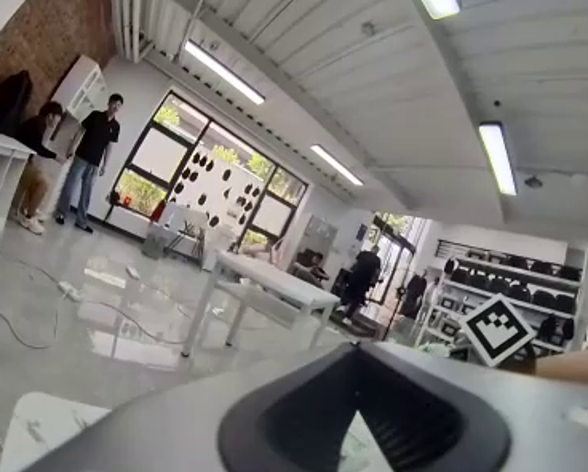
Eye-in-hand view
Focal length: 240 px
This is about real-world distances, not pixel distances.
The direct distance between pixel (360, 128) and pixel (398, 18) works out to 1.8 m.
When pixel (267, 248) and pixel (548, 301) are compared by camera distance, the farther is pixel (267, 248).
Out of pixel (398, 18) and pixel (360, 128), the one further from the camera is pixel (360, 128).
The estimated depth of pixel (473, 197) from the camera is 3.2 m.
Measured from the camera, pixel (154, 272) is 3.0 m away.
